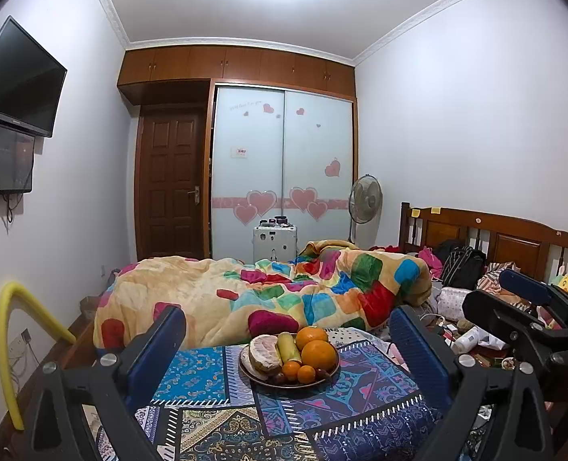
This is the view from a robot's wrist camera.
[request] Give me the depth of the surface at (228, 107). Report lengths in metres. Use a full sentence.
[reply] The distance from the camera to the surface at (228, 107) is 2.151 m.
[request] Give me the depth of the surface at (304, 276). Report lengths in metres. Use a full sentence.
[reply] The distance from the camera to the surface at (304, 276) is 1.285 m.
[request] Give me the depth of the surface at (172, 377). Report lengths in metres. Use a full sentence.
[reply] The distance from the camera to the surface at (172, 377) is 0.369 m.
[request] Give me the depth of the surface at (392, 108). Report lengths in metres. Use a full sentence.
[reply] The distance from the camera to the surface at (392, 108) is 1.870 m.
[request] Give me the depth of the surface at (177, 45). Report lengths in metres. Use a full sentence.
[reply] The distance from the camera to the surface at (177, 45) is 1.852 m.
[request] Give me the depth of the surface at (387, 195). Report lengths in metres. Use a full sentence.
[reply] The distance from the camera to the surface at (387, 195) is 2.070 m.
